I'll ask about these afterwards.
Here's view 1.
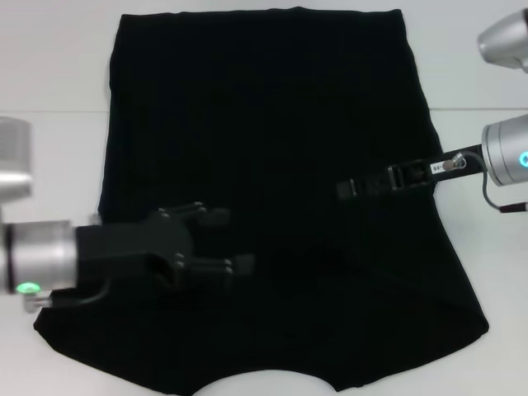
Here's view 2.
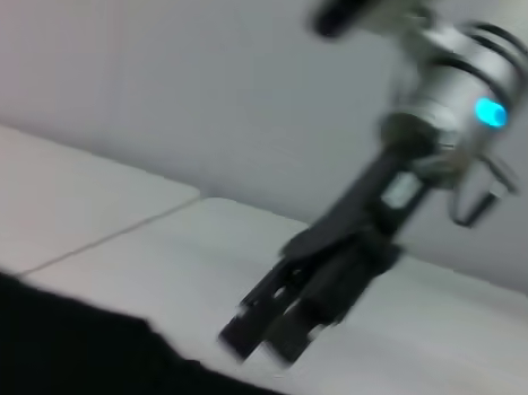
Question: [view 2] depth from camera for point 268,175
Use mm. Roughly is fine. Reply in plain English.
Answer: Point 268,175 appears at a camera distance of 887 mm.

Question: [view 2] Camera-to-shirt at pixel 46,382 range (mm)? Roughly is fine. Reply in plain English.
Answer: From the look of it, the shirt at pixel 46,382 is 427 mm from the camera.

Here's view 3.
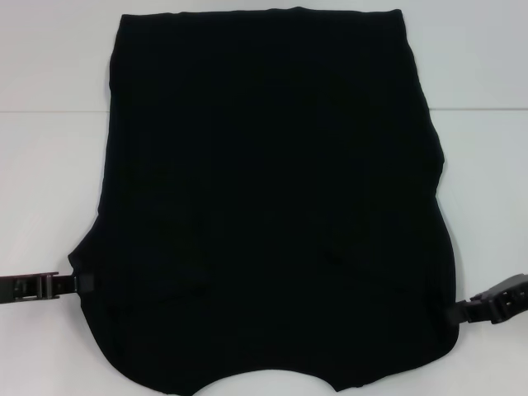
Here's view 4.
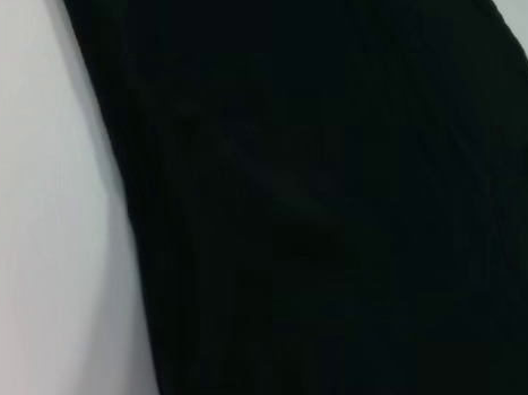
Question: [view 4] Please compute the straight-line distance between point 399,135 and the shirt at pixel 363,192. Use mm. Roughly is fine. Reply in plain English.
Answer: A straight line from point 399,135 to the shirt at pixel 363,192 would be 76 mm long.

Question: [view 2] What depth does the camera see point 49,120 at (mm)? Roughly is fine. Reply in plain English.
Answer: The camera is separated from point 49,120 by 968 mm.

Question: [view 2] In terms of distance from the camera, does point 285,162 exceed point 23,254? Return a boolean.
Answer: true

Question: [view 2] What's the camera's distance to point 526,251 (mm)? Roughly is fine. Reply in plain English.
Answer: From the lens, point 526,251 is about 806 mm away.

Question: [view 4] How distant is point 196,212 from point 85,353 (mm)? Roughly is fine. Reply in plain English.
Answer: The estimated distance from point 196,212 to point 85,353 is 74 mm.

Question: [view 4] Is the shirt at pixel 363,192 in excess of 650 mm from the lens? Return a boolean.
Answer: false

